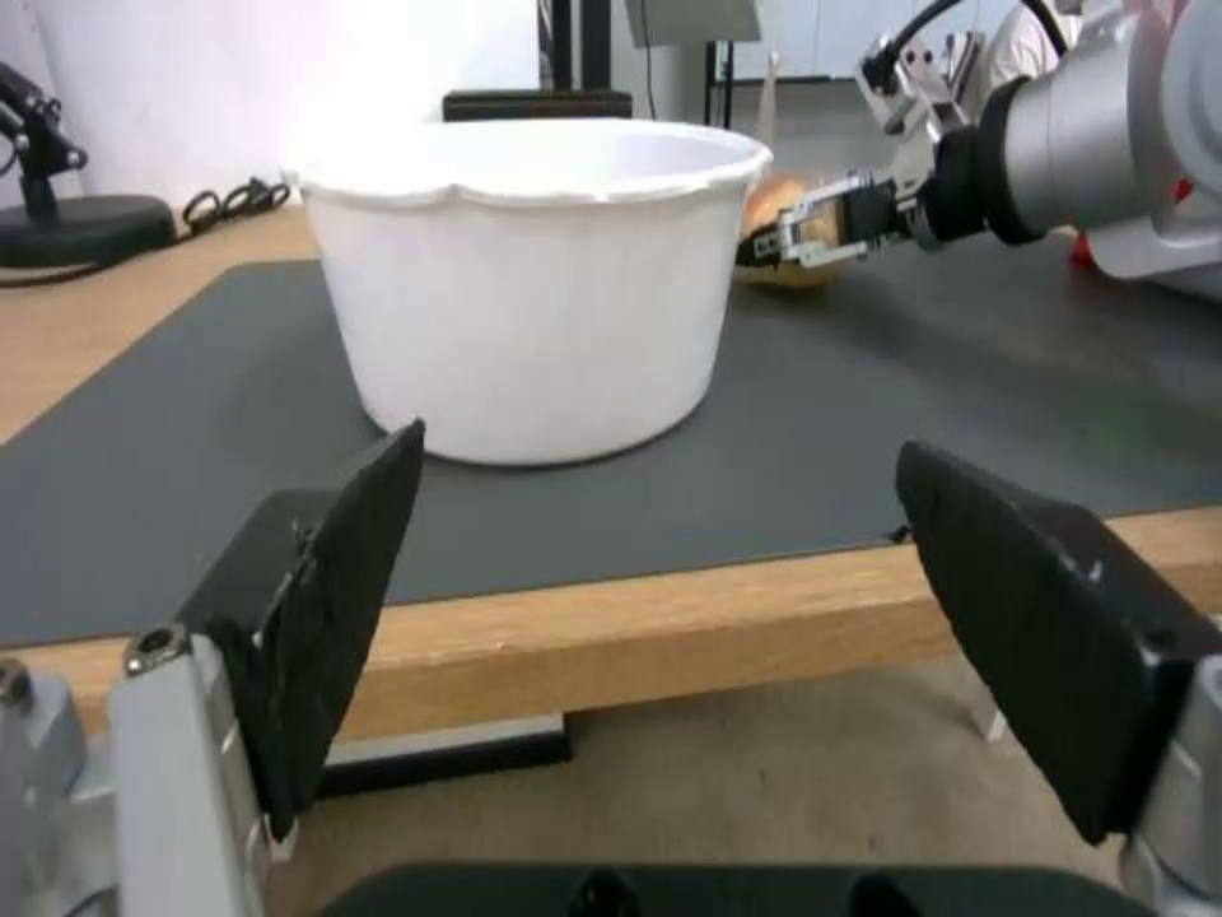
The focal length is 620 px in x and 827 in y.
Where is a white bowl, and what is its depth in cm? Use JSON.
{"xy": [528, 271], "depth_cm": 22.7}
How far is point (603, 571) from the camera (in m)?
0.228
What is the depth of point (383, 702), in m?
0.207
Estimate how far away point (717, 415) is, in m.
0.312
